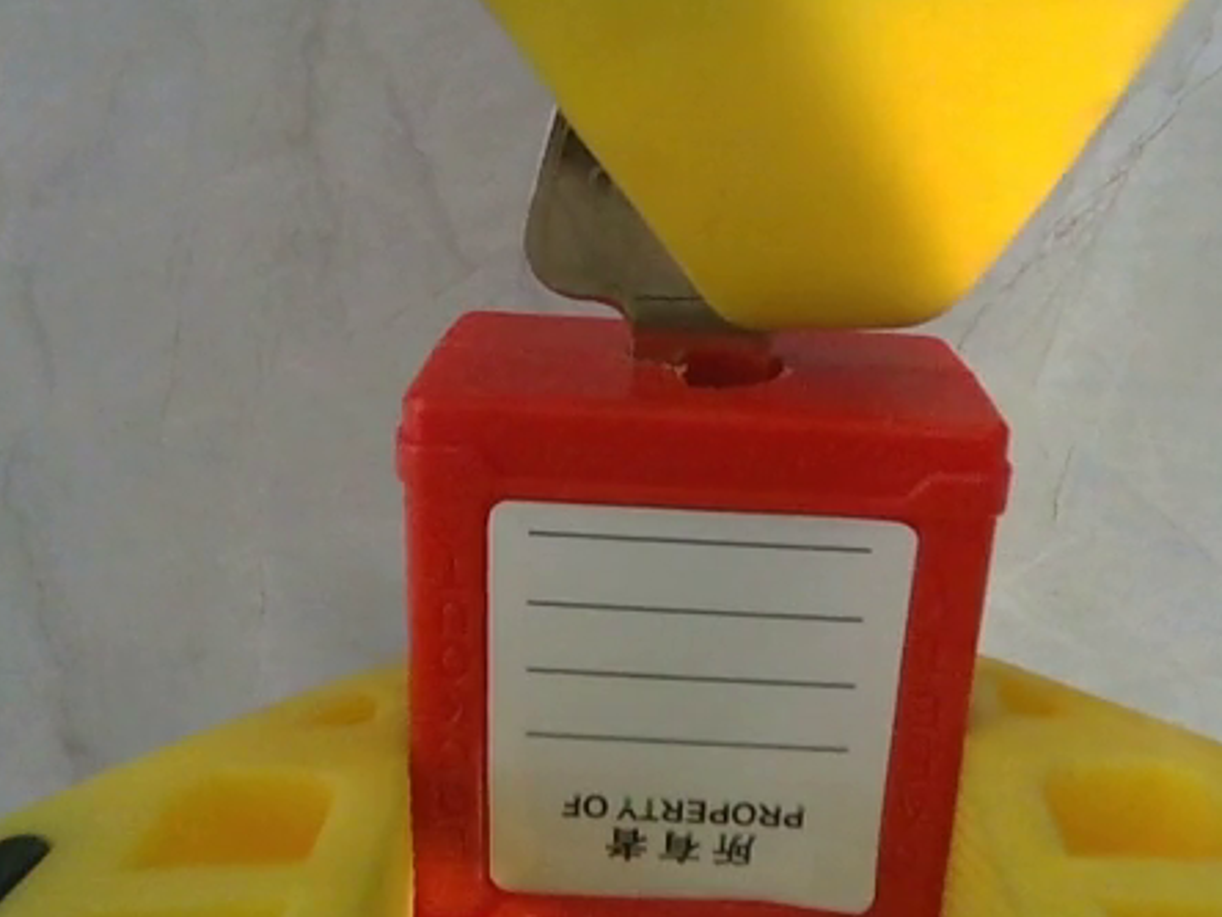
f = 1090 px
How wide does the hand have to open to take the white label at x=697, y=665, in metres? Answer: Approximately 0.026 m
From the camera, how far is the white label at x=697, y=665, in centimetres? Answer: Approximately 6.8 cm
